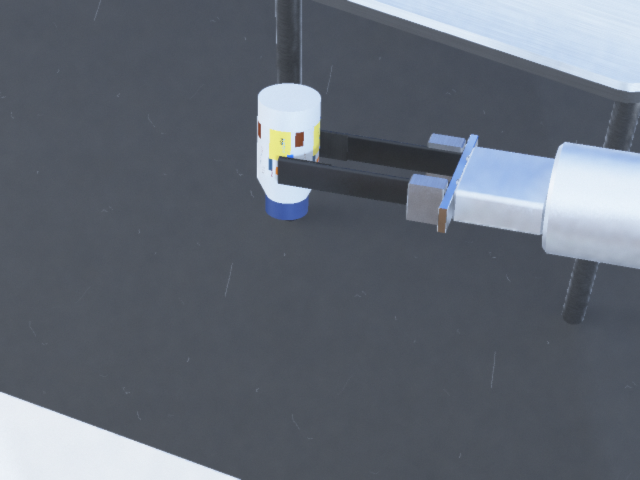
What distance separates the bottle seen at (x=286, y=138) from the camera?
1.11 m

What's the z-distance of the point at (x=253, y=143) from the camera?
2.18 m

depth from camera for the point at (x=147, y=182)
2.15 m

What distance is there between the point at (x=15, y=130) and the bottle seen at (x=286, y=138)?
1.15 m

